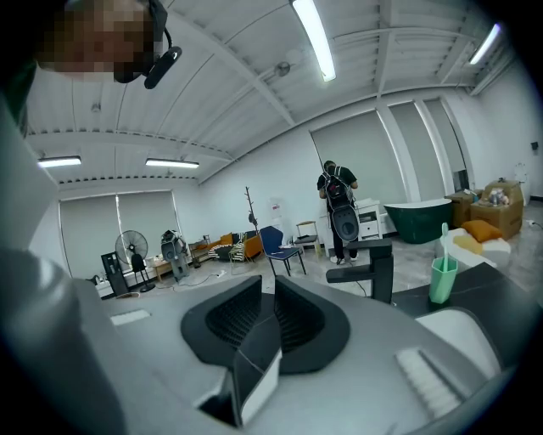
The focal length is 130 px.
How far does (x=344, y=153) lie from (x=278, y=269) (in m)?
2.591

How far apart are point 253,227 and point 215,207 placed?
5.204 ft

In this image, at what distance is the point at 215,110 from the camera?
1.674 m

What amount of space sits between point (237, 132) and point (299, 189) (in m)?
1.824

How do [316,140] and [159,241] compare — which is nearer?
[316,140]

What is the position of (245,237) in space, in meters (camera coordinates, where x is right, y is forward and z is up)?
(-0.505, 2.724, -0.503)

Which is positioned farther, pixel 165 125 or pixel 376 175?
pixel 376 175

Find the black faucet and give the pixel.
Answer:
(378,259)

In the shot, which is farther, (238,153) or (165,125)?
(238,153)

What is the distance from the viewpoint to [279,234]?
2.093m

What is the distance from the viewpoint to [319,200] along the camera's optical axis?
100.28 inches

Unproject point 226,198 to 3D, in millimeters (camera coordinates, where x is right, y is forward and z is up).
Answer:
(-1270, 3768, 476)

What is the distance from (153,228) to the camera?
300.7 centimetres

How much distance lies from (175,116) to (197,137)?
0.702m

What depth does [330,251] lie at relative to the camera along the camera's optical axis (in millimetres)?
2062

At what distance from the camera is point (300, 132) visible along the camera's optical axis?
2.529m

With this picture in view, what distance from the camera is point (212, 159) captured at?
10.769ft

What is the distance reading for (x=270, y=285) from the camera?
5.718 feet
